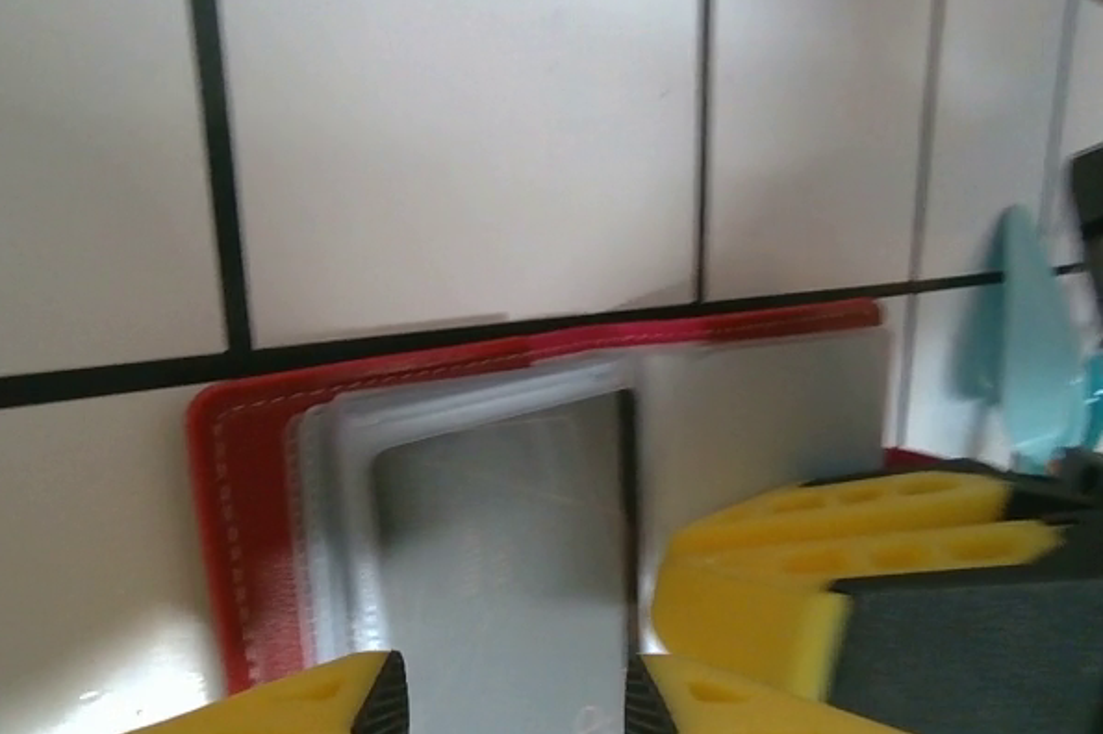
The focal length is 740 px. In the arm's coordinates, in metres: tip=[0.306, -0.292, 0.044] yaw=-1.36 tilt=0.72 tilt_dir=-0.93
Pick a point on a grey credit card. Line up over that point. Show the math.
Grey credit card: pixel (510, 584)
Where the gripper would land: (406, 612)
Gap right in the picture ~ 0.020 m
Gap up in the picture ~ -0.001 m
Picture right, in the arm's axes = (cos(yaw), sin(yaw)) = (cos(-1.36), sin(-1.36)) = (0.209, -0.978)
Picture up, in the arm's axes = (-sin(yaw), cos(yaw)) = (0.978, 0.209)
Move = gap right * picture right + gap up * picture up = 0.020 * (0.209, -0.978) + (-0.001) * (0.978, 0.209) = (0.003, -0.020) m
Goal = tip + move = (0.306, -0.292) + (0.003, -0.020) = (0.309, -0.312) m
Distance to move = sqrt(0.003**2 + (-0.020)**2) = 0.02022 m
Lined up to begin with (within 0.02 m)? 0.02022 >= 0.02, so no
